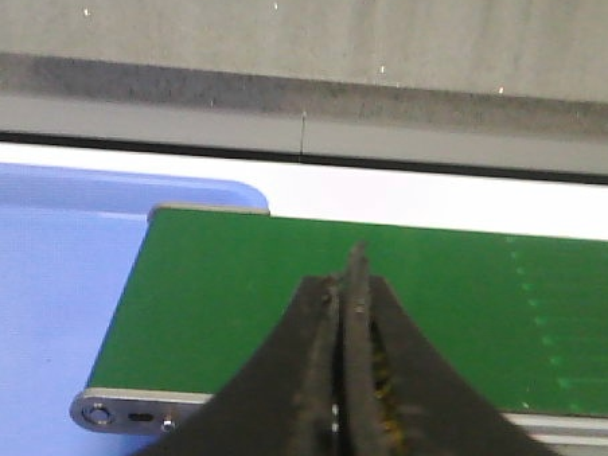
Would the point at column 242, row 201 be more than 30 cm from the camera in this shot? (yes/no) yes
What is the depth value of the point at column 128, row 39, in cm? Looks like 60.8 cm.
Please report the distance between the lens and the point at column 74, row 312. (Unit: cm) The depth is 45.9 cm.
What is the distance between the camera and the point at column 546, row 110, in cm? That's 58.2 cm.
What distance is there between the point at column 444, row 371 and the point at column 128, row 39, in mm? Straight line: 586 mm.
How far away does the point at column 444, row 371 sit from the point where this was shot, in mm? Maybe 84 mm.
